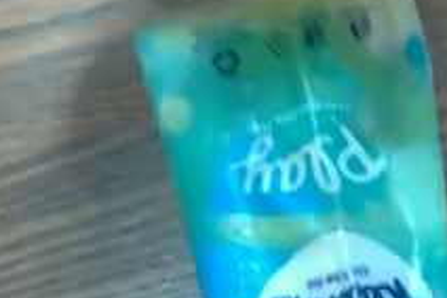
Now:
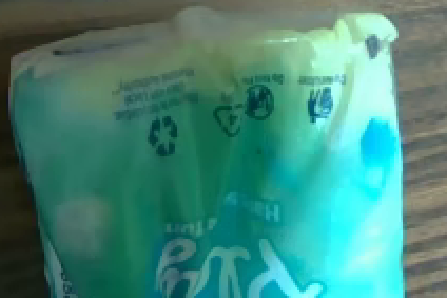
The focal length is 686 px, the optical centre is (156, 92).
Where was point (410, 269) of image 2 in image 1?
out of view
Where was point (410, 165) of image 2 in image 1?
out of view
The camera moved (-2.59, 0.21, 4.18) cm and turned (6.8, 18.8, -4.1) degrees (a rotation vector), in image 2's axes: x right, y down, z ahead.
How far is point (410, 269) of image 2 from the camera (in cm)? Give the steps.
In image 1: out of view, so can't triangulate
Depth ≈ 11.8 cm
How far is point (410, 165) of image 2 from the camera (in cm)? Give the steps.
In image 1: out of view, so can't triangulate
Depth ≈ 11.5 cm
